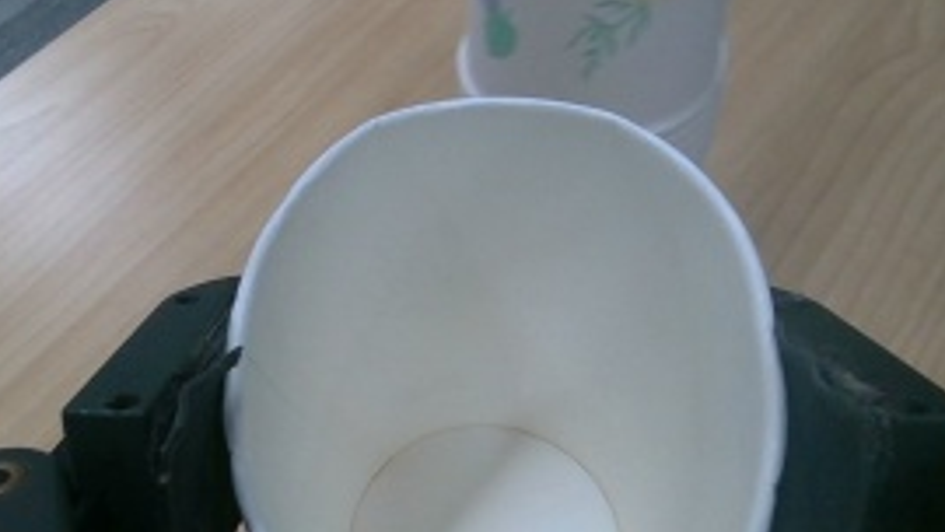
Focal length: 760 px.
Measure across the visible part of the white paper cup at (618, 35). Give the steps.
Physical span ≈ 6.2 cm
Endpoints: (472, 26), (723, 42)
Apparent span = sqrt((723 - 472)^2 + (42 - 26)^2) = 252 px
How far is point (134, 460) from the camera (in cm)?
7.3
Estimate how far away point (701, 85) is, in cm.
19.2
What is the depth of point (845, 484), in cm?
7.5
